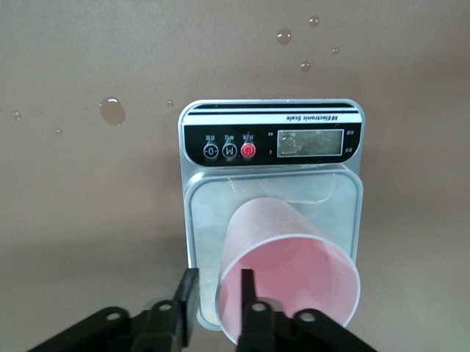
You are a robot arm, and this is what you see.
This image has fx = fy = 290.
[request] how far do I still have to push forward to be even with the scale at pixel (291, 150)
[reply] 7 centimeters.
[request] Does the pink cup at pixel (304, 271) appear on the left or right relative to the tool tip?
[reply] Right.
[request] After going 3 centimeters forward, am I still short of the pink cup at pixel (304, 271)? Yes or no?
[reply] Yes.
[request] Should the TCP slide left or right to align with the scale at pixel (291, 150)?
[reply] Right.
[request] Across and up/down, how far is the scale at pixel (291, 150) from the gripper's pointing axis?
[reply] Right by 5 centimeters and up by 8 centimeters.
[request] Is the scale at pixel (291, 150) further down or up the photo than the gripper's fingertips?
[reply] Up.
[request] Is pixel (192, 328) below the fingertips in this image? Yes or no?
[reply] Yes.
